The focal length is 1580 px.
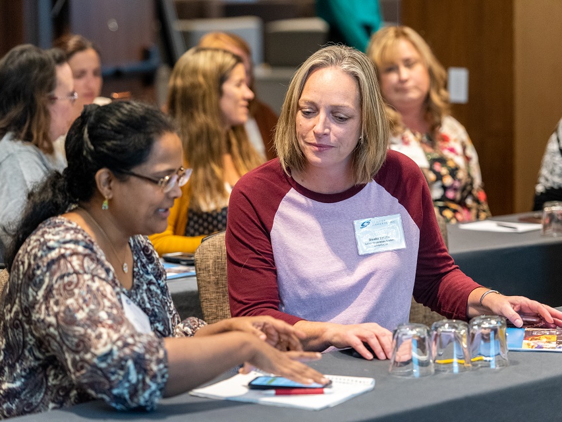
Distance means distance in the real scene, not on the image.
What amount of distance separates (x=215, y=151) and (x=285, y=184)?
320 centimetres

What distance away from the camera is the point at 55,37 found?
32.8 ft

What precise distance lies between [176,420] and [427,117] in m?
5.69

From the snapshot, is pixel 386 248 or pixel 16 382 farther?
pixel 386 248

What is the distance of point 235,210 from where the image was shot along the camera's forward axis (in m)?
4.00

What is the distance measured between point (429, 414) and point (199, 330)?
2.60ft

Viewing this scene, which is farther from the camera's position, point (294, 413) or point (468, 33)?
point (468, 33)

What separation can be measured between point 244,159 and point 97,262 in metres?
4.59

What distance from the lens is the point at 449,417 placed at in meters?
2.87

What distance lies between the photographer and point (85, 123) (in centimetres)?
330

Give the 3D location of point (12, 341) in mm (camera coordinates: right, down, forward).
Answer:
(-512, 248, 3021)

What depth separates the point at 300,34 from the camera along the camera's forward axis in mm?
13546

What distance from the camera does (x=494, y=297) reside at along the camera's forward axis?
3956 mm

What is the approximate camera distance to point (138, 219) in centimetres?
325

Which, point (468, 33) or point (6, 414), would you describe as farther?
point (468, 33)

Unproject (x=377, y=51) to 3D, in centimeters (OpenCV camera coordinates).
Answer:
(51, -84, 829)

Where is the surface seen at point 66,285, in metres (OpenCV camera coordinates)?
(-0.38, 0.13, 2.79)

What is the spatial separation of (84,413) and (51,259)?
11.2 inches

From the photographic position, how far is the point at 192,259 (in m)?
6.03

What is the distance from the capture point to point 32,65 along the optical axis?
6.50 metres

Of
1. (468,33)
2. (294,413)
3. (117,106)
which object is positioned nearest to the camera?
(294,413)

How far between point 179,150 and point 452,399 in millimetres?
868

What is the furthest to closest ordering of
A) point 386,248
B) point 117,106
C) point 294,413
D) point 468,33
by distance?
point 468,33 > point 386,248 > point 117,106 > point 294,413
